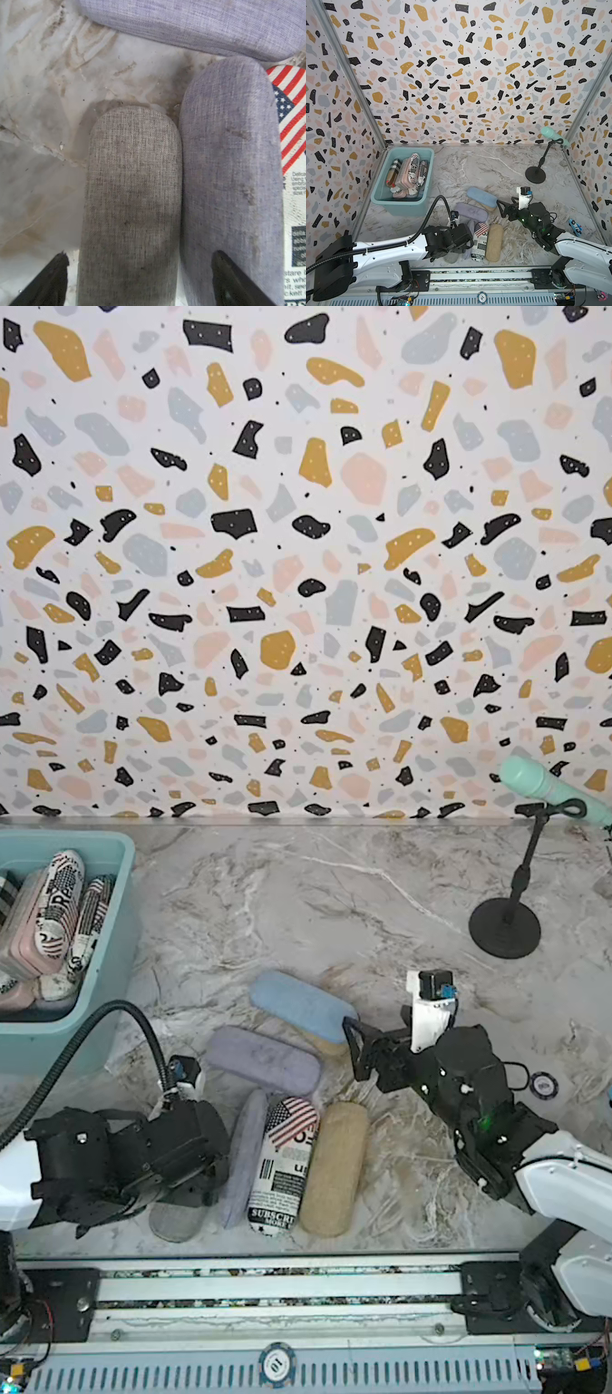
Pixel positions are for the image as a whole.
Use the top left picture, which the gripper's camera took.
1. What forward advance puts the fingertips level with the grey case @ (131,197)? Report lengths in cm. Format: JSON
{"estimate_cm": 2.2}
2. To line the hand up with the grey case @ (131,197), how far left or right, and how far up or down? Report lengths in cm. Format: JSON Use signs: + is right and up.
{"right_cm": -0.4, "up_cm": 1.9}
